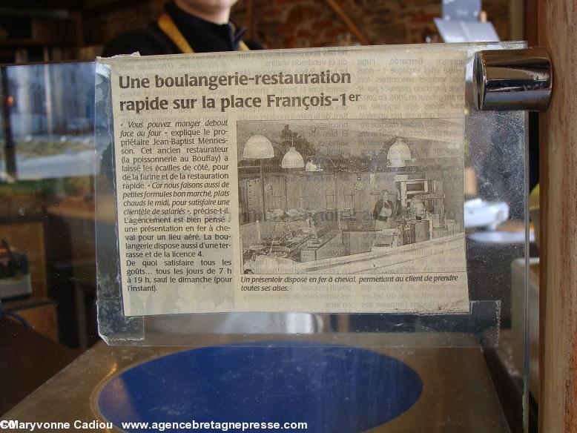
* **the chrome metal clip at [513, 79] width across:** 3.1 centimetres
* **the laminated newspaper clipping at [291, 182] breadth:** 15.1 centimetres
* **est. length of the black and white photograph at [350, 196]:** 9.8 centimetres
